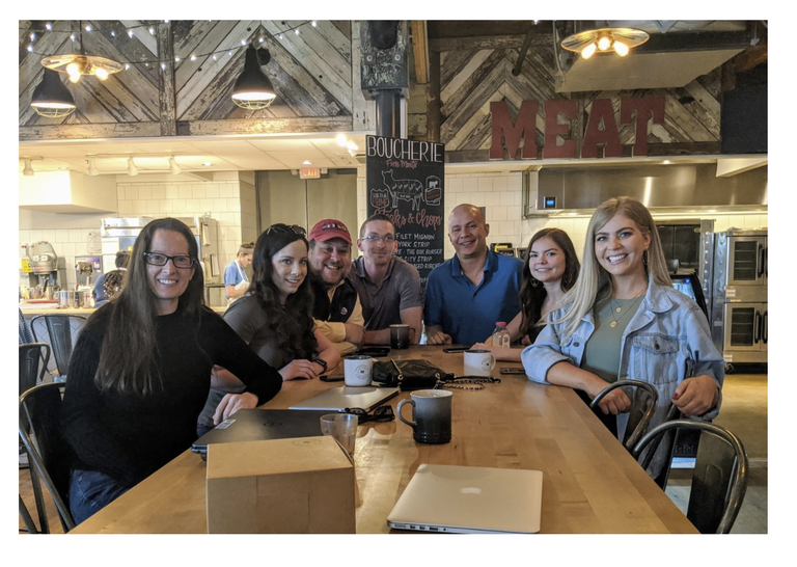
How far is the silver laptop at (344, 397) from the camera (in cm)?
192.6
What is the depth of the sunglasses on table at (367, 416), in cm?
175.6
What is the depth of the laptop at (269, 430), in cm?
156.4
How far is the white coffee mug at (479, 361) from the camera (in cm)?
233.8
